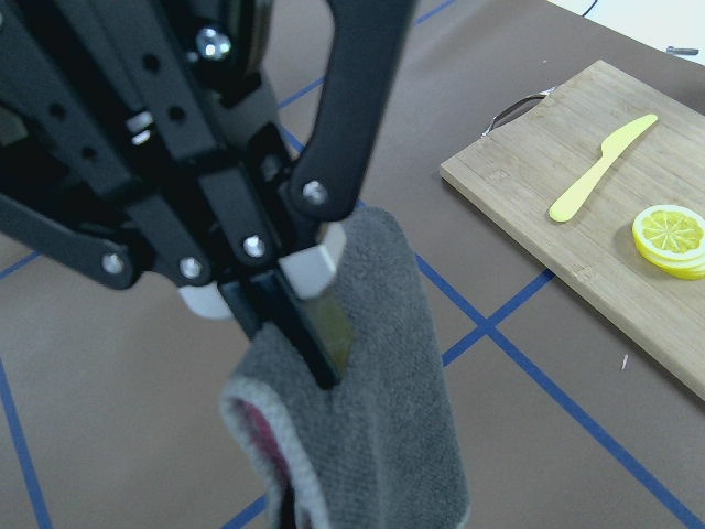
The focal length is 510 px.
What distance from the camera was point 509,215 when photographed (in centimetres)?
49.3

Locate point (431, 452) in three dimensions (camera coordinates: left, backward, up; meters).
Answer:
(-0.030, -0.199, -0.074)

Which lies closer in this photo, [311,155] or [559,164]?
[311,155]

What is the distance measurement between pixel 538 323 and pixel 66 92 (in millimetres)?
415

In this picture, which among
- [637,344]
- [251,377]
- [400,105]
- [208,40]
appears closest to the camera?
[208,40]

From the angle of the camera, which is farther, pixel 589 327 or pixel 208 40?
pixel 589 327

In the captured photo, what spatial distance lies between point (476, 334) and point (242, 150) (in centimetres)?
37.3

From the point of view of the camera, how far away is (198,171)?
0.367 ft

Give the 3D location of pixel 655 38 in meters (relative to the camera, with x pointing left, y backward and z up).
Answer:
(-0.369, -0.619, 0.275)

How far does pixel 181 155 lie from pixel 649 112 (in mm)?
562

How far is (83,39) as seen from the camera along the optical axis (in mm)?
105

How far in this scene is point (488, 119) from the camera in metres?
0.589

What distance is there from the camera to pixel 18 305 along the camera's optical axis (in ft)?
1.834

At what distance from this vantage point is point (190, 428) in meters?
0.448

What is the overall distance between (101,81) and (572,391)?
1.322 ft

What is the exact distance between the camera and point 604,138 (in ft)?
1.716

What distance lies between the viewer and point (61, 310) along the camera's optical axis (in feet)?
1.790

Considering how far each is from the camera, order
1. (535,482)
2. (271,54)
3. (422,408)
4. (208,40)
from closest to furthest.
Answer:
(208,40)
(422,408)
(535,482)
(271,54)

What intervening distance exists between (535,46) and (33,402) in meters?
0.694

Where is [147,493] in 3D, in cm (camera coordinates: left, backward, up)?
(17.2, -42.3, -19.2)

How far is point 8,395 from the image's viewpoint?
0.500 m

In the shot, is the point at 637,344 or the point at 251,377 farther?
the point at 637,344

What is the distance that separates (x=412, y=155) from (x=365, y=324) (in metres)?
0.427
